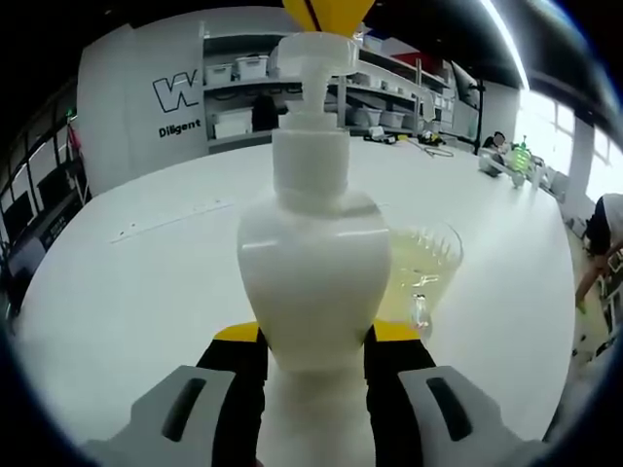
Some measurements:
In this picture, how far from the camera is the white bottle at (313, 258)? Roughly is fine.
3 inches
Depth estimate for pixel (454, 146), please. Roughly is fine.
54 inches
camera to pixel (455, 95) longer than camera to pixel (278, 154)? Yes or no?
Yes
